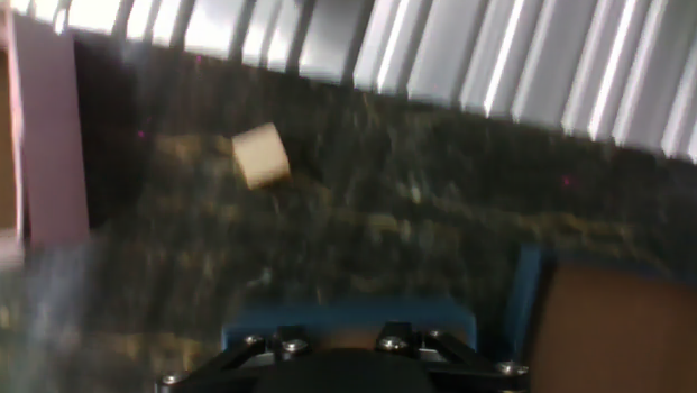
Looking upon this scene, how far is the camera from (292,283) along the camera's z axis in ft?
1.169

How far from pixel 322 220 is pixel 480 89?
5.76 inches

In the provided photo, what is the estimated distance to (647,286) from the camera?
363 mm

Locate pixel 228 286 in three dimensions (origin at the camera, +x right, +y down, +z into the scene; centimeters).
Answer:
(-8.3, 6.3, 35.4)

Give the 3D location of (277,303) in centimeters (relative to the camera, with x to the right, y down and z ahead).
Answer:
(-4.9, 7.5, 35.6)

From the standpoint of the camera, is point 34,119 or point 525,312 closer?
point 34,119

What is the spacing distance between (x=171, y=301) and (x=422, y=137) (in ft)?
0.684

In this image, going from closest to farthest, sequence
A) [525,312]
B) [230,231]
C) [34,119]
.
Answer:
[34,119], [525,312], [230,231]

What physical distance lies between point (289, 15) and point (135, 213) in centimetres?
17.3

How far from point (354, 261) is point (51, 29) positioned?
24.3cm

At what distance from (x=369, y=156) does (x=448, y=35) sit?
10.3cm

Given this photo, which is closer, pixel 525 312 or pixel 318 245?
pixel 525 312

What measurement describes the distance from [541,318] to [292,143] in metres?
0.215

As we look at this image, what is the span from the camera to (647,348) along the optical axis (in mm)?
365

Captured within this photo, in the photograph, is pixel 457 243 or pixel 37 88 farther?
pixel 457 243

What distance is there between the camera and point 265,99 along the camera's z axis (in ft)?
1.154

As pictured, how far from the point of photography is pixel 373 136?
357mm

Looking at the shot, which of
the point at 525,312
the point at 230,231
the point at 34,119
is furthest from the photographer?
the point at 230,231

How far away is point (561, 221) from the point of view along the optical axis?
0.364 metres

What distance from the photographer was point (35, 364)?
348 millimetres

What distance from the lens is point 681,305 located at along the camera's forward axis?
36.5 centimetres

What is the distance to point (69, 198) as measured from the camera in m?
0.320

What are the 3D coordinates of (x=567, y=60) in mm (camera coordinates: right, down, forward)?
(157, -98, 363)
